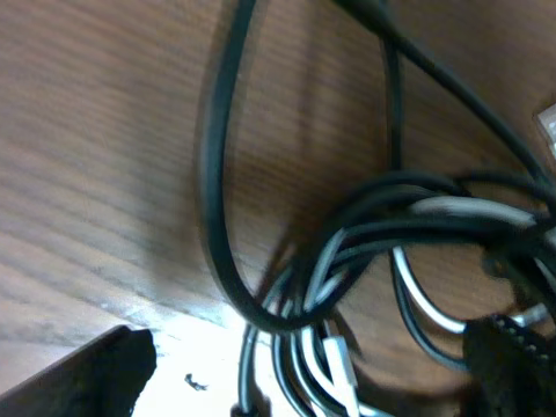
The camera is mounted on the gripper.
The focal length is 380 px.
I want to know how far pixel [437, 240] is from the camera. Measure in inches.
4.6 in

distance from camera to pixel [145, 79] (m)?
0.127 m

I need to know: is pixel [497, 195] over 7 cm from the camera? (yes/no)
yes

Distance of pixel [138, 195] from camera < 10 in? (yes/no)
yes

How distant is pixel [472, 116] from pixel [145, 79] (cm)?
11.5 cm

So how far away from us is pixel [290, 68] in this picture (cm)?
12.9 cm

